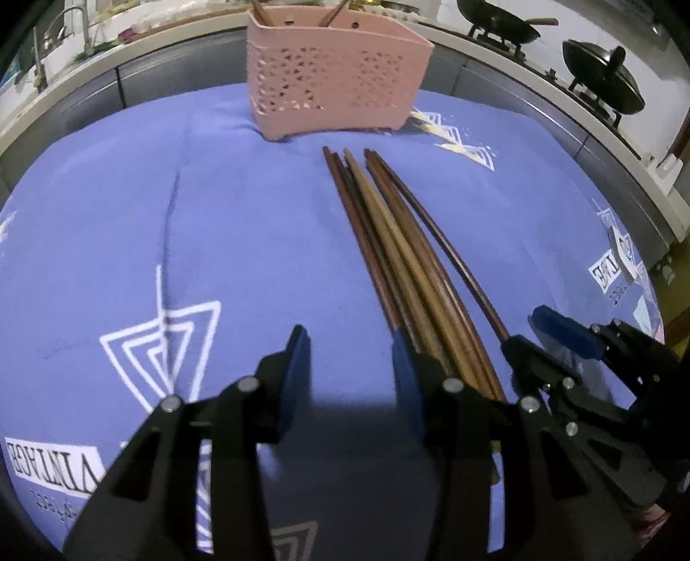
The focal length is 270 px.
between the spot at pixel x=546, y=224 and the spot at pixel x=520, y=264 which is further from camera
Answer: the spot at pixel x=546, y=224
What depth would a depth sensor at the camera report for the spot at pixel x=340, y=105? No need to be exact.
Answer: 201 mm
So which is further, the spot at pixel x=527, y=273 or the spot at pixel x=159, y=228?
Answer: the spot at pixel x=527, y=273
Depth order question: does the spot at pixel x=320, y=303 come after the spot at pixel x=348, y=414 going away from the camera? (yes/no)
Answer: yes
Now find how far the spot at pixel x=340, y=105 is from the spot at pixel x=527, y=273. No need to be exact.
Answer: 211 mm
Please compute the straight-line distance between the spot at pixel x=159, y=228 and the spot at pixel x=320, y=303. No need to be exact.
Answer: 119 mm
In the actual world, the spot at pixel x=520, y=264 is how far from the spot at pixel x=348, y=414? No need to be exact.
Answer: 169 mm
